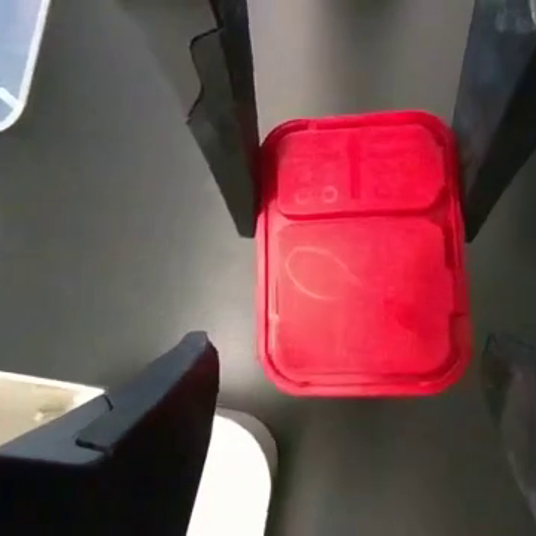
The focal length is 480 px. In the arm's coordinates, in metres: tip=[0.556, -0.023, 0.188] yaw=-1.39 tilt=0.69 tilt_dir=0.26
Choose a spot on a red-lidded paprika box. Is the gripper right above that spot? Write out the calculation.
Red-lidded paprika box: at (362, 253)
Spot straight below the gripper: (348, 357)
Error right in the picture ~ 0.003 m
Error up in the picture ~ 0.023 m
Picture right, in the arm's axes = (cos(yaw), sin(yaw)) = (cos(-1.39), sin(-1.39)) = (0.180, -0.984)
Picture up, in the arm's axes = (-sin(yaw), cos(yaw)) = (0.984, 0.180)
Move = error right * picture right + error up * picture up = 0.003 * (0.180, -0.984) + 0.023 * (0.984, 0.180) = (0.023, 0.001) m
Target = tip + move = (0.556, -0.023) + (0.023, 0.001) = (0.579, -0.022) m
Length of the move = sqrt(0.023**2 + 0.001**2) = 0.023 m
Lined up (within 0.02 m)? 0.023 >= 0.02, so no
